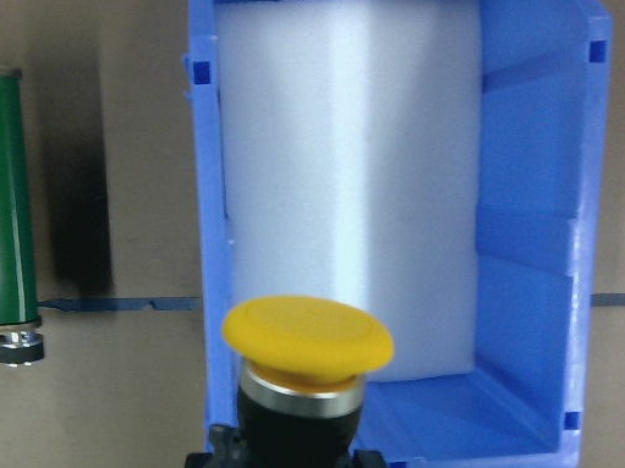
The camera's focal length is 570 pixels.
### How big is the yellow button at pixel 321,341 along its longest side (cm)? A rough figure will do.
4 cm.

